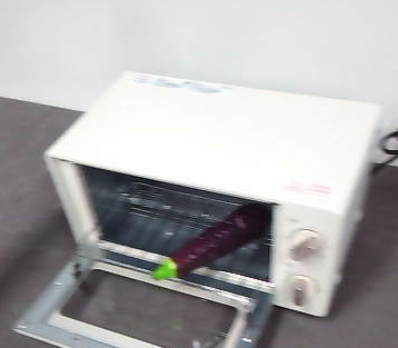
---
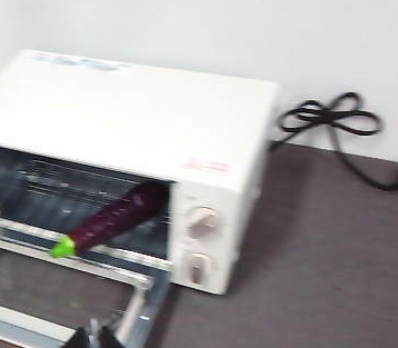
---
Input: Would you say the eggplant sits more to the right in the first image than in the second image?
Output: yes
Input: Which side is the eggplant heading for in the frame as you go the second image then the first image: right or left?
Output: right
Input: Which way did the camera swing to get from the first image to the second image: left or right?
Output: right
